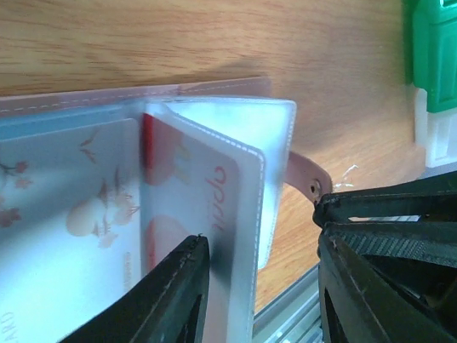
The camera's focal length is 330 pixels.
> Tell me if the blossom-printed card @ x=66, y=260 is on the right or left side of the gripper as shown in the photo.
left
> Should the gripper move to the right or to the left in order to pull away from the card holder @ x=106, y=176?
right
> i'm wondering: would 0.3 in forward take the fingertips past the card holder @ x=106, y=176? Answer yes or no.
no
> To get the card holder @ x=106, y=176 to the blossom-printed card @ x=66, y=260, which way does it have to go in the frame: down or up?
down
